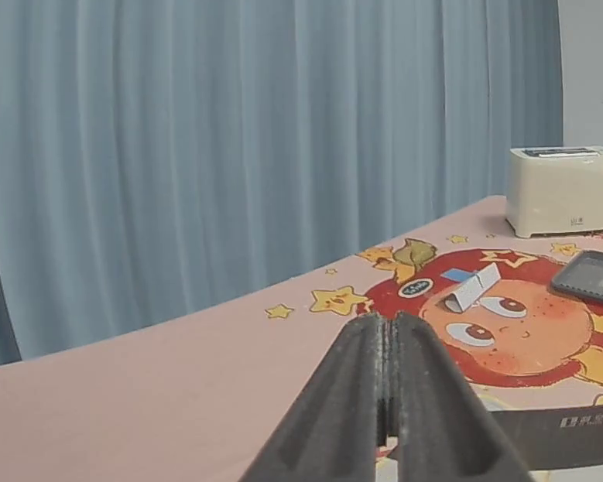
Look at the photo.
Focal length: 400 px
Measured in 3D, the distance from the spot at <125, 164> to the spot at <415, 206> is 1110 millimeters.
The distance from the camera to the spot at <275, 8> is 1022 millimeters.
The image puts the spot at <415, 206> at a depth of 1609 millimeters.
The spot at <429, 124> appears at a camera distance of 1537 millimeters.
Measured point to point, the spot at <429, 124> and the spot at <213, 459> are 1492 millimeters apart.
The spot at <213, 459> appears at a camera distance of 332 millimeters.
